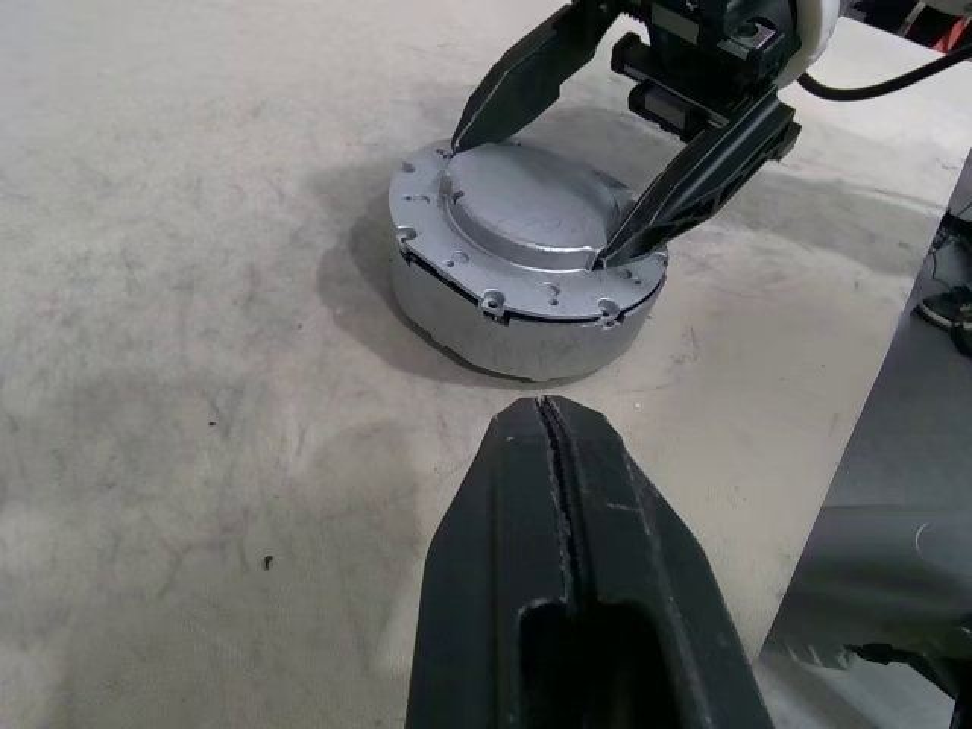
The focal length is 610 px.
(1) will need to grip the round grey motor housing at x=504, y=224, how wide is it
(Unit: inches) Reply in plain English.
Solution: The span of the round grey motor housing at x=504, y=224 from edge to edge is 3.3 inches.
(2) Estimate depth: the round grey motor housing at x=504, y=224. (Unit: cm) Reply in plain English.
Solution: Measured from the camera, the round grey motor housing at x=504, y=224 is 18.2 centimeters away.
